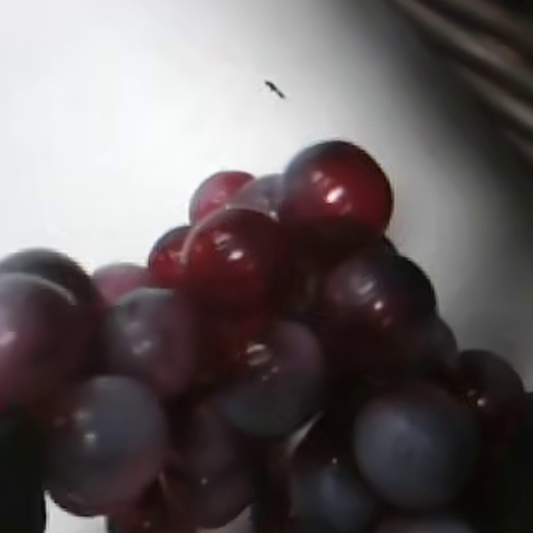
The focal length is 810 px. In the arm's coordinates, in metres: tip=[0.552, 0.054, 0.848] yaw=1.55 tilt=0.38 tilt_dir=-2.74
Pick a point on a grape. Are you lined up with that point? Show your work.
Grape: at (281, 317)
Where the gripper would land: (283, 453)
Error right in the picture ~ 0.000 m
Error up in the picture ~ 0.022 m
Picture right, in the arm's axes = (cos(yaw), sin(yaw)) = (cos(1.55), sin(1.55)) = (0.021, 1.000)
Picture up, in the arm's axes = (-sin(yaw), cos(yaw)) = (-1.000, 0.021)
Move = error right * picture right + error up * picture up = 0.000 * (0.021, 1.000) + 0.022 * (-1.000, 0.021) = (-0.022, 0.000) m
New position = tip + move = (0.552, 0.054) + (-0.022, 0.000) = (0.530, 0.054) m
Length of the move = sqrt((-0.022)**2 + 0.000**2) = 0.022 m
Lined up (within 0.02 m)? 0.022 >= 0.02, so no
